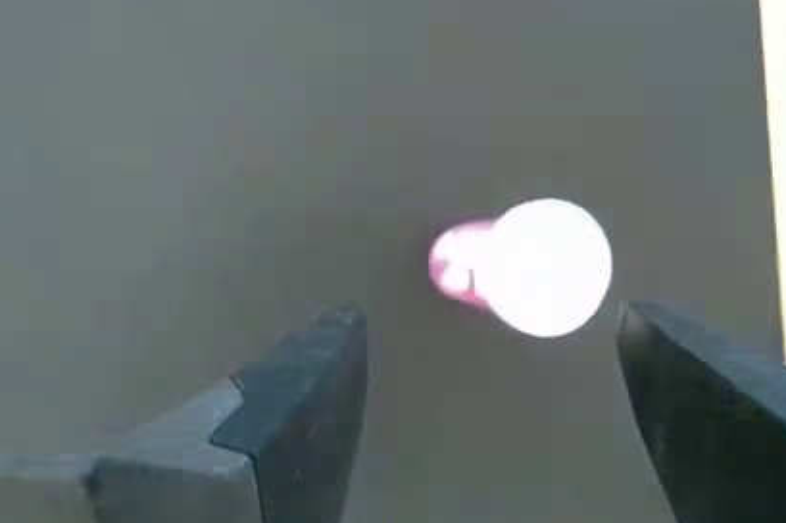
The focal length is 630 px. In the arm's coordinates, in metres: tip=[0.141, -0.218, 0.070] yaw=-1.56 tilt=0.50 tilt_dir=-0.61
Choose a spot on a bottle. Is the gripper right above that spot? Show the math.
Bottle: pixel (523, 270)
Spot straight below the gripper: (397, 301)
Gap right in the image ~ 0.010 m
Gap up in the image ~ 0.010 m
Image right, in the arm's axes = (cos(yaw), sin(yaw)) = (cos(-1.56), sin(-1.56)) = (0.011, -1.000)
Image up, in the arm's axes = (-sin(yaw), cos(yaw)) = (1.000, 0.011)
Move = gap right * image right + gap up * image up = 0.010 * (0.011, -1.000) + 0.010 * (1.000, 0.011) = (0.010, -0.010) m
Goal = tip + move = (0.141, -0.218) + (0.010, -0.010) = (0.151, -0.228) m
Distance to move = sqrt(0.010**2 + (-0.010)**2) = 0.014 m
Lined up (within 0.02 m)? 0.014 < 0.02, so yes
